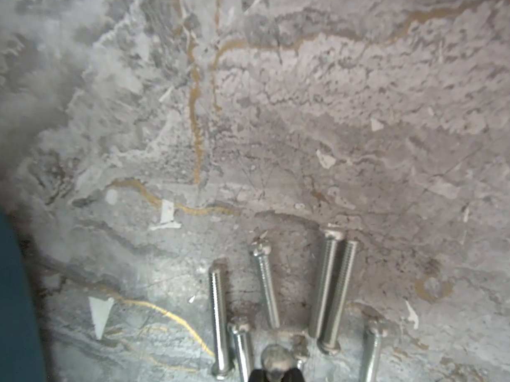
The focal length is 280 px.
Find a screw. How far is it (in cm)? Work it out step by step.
Pixel: (329, 342)
Endpoints: (327, 354), (347, 240)
Size in pixels = √((347 - 327)² + (354 - 240)²) = 116 px
True size ≈ 4.3 cm
Distance = focal length · true size / size in pixels = 280 · 4.3 / 116 = 10.4 cm
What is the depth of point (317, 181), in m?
0.100
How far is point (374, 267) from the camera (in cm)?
10.8
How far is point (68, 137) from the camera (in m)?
0.096
